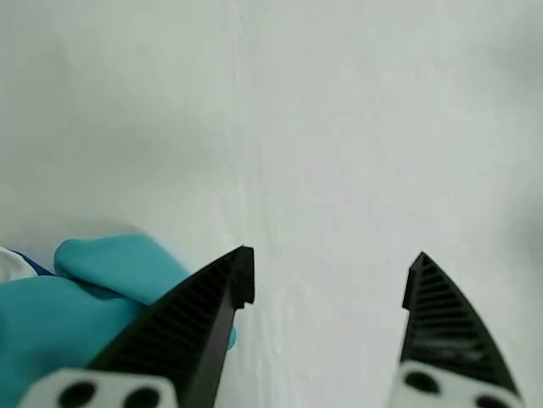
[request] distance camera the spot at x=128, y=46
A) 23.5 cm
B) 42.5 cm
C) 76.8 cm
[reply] A
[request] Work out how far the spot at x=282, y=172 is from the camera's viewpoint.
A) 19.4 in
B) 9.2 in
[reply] B
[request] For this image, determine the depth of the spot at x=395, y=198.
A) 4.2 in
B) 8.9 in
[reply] B
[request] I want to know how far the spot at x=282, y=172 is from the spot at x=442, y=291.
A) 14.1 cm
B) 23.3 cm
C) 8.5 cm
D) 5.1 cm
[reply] A
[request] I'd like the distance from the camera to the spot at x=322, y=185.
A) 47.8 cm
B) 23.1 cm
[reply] B
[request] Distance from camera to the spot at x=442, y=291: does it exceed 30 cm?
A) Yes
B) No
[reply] B
